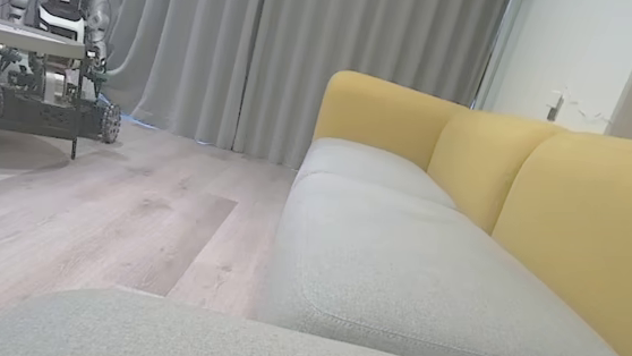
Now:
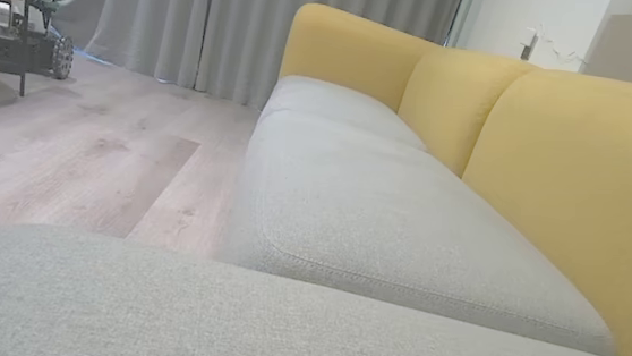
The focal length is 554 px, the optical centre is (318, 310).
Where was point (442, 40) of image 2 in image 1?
[469, 102]
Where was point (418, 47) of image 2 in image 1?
[446, 109]
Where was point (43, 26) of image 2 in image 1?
[94, 95]
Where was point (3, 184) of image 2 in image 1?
[55, 243]
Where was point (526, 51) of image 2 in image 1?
[552, 113]
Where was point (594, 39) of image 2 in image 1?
[619, 101]
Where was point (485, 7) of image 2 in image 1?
[512, 70]
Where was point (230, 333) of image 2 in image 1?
out of view
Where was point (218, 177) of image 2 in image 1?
[254, 234]
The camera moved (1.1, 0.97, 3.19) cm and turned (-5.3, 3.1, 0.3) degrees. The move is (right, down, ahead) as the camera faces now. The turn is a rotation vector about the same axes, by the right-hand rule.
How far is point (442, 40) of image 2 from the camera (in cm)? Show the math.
Match in image 1: (469, 102)
Lens distortion: small
Corrected for the turn = (469, 102) rotated by (5.3, -3.1, -0.3) degrees = (441, 44)
Shift in y = 44 - 40 = 4 px, too small to triangulate
Depth ≈ 345.0 cm
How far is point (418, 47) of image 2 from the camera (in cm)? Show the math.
Match in image 1: (446, 109)
Lens distortion: small
Corrected for the turn = (446, 109) rotated by (5.3, -3.1, -0.3) degrees = (418, 51)
Shift in y = 51 - 47 = 4 px, too small to triangulate
Depth ≈ 257.9 cm
